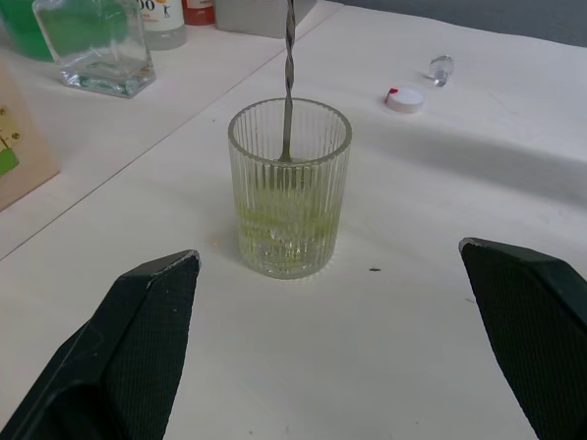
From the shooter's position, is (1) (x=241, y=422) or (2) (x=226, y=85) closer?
(1) (x=241, y=422)

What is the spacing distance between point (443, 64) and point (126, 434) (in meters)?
0.484

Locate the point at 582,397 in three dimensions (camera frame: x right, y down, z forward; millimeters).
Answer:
(46, 28, 61)

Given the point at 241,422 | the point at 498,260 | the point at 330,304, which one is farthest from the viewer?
the point at 330,304

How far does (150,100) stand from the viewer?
1.360ft

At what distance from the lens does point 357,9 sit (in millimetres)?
642

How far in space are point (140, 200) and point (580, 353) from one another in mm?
297

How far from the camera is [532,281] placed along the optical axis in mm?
72

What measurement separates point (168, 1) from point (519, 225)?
1.481 feet

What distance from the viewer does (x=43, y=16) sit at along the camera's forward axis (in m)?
0.374

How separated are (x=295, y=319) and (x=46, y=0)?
0.385 meters

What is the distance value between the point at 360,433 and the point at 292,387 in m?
0.040

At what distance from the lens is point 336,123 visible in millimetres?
224

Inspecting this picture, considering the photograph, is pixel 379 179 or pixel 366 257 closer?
pixel 366 257

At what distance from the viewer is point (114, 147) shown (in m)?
0.353

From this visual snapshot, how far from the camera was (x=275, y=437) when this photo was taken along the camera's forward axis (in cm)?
18.5

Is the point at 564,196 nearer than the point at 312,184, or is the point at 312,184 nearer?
the point at 312,184

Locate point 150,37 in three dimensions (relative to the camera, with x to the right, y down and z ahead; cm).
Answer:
(-17.7, -22.5, 47.9)

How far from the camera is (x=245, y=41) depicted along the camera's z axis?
1.726ft

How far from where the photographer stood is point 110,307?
0.223 feet

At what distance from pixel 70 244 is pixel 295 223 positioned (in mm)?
167

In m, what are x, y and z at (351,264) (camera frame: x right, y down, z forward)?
(0.039, 0.030, 0.263)

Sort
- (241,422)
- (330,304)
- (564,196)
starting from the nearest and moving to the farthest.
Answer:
(241,422) → (330,304) → (564,196)
